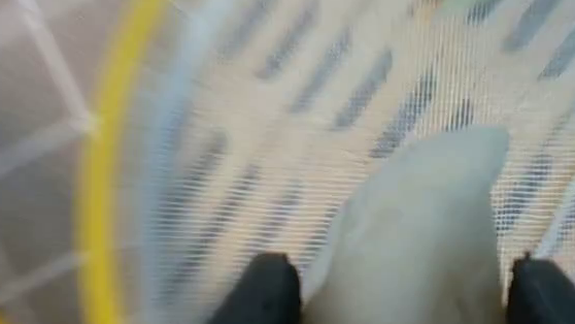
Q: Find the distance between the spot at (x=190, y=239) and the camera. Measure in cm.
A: 28.9 cm
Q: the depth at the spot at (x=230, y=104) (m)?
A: 0.285 m
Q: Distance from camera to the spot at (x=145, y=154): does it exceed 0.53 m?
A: no
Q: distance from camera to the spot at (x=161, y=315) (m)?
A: 0.288 m
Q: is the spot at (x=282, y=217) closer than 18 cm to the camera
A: no
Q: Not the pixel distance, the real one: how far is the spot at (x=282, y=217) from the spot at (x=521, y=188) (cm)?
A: 7.2 cm
